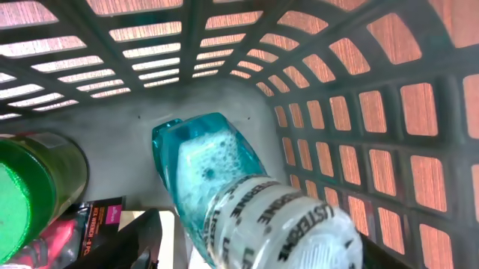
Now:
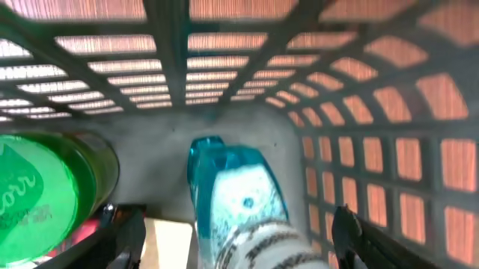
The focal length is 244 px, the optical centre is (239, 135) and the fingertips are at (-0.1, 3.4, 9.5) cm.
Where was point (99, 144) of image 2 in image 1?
[56, 141]
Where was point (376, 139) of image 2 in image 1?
[340, 98]
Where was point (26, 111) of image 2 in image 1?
out of view
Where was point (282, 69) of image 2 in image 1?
[229, 33]
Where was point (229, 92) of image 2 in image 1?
[184, 68]
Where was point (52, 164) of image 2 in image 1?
out of view
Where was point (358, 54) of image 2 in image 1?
[300, 5]
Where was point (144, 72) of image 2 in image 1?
[70, 54]
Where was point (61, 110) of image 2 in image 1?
[8, 111]
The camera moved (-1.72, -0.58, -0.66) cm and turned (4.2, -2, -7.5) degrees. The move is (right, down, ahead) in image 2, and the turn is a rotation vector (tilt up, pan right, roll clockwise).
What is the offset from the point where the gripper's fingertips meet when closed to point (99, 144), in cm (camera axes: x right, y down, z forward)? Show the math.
In image 1: (56, 141)
Lens distortion: small
Corrected for the turn = (56, 141) rotated by (-4.2, 2, 7.5) degrees = (68, 136)
Parallax in x = 68 - 99 = -31 px
Pixels from centre = 68 - 239 = -171 px
Depth = (focal length * move right - pixels from centre * move ahead) / parallax = (244 * (-1.72) - (-171) * (-0.66)) / (-31) = (-419.68 - 112.86) / (-31) = -532.54 / (-31) = 17.2 cm
Right of the camera = (x - centre x) * depth / focal length = (99 - 239) * 17.2 / 244 = -9.9 cm
Down from the camera = (y - centre y) * depth / focal length = (144 - 135) * 17.2 / 244 = 0.6 cm
From the fingertips = (right, down, depth) - fingertips = (-9.9, 0.6, 17.2) - (-0.1, 3.4, 9.5) = (-9.8, -2.8, 7.7) cm
Would the fingertips close on that exact spot? no
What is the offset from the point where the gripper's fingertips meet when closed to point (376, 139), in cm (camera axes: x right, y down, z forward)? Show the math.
In image 1: (340, 98)
Lens distortion: small
Corrected for the turn = (340, 98) rotated by (-4.2, 2, 7.5) degrees = (352, 130)
Parallax in x = 352 - 376 = -24 px
Pixels from centre = 352 - 239 = 113 px
Depth = (focal length * move right - pixels from centre * move ahead) / parallax = (244 * (-1.72) - 113 * (-0.66)) / (-24) = (-419.68 - (-74.58)) / (-24) = -345.1 / (-24) = 14.4 cm
Right of the camera = (x - centre x) * depth / focal length = (376 - 239) * 14.4 / 244 = 8.1 cm
Down from the camera = (y - centre y) * depth / focal length = (139 - 135) * 14.4 / 244 = 0.2 cm
From the fingertips = (right, down, depth) - fingertips = (8.1, 0.2, 14.4) - (-0.1, 3.4, 9.5) = (8.2, -3.2, 4.9) cm
Would the fingertips close on that exact spot? no
